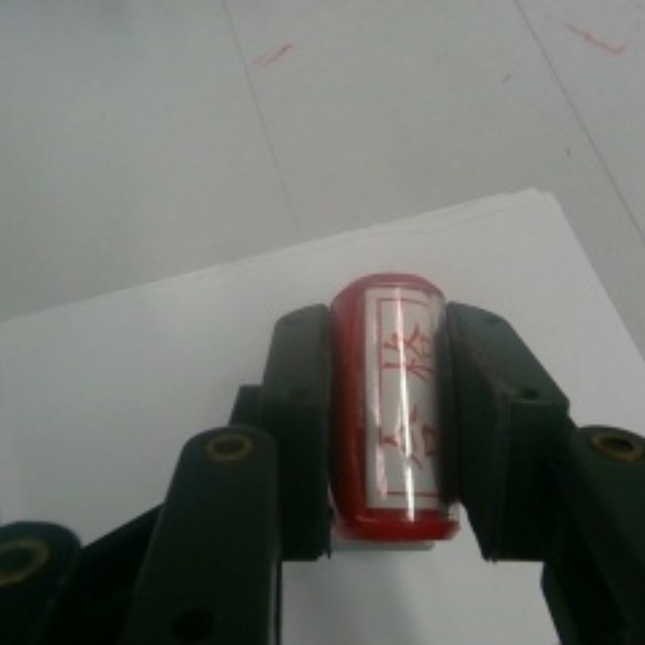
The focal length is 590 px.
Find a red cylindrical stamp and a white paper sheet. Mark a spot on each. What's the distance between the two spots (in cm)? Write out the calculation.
Red cylindrical stamp: at (388, 447), depth ~ 8.6 cm
White paper sheet: at (119, 369), depth ~ 13.8 cm
Difference in the image plane ~ 5.9 cm
Depth difference = 13.8 - 8.6 = 5.2 cm
Distance = sqrt(difference in the image plane**2 + depth difference**2) = sqrt(5.9**2 + 5.2**2) = 7.9 cm
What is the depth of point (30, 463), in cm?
12.9
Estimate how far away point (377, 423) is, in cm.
8.8
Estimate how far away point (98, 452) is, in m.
0.131
